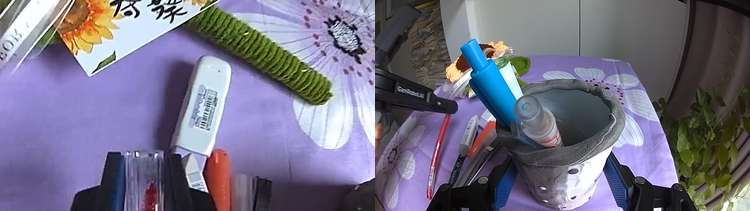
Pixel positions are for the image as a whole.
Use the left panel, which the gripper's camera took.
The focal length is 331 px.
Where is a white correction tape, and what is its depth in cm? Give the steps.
Location: (202, 106)
Endpoints: (183, 101), (222, 113)
Size in the image = √((222 - 183)² + (113 - 101)²) = 41 px
Actual size ≈ 2.5 cm
Distance = focal length · actual size / size in the image = 331 · 2.5 / 41 = 20.2 cm
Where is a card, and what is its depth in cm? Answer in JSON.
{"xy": [142, 4], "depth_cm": 21.3}
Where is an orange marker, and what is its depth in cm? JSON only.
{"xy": [219, 184], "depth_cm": 17.7}
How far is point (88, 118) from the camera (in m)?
0.197
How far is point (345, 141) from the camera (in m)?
0.219
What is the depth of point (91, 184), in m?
0.176
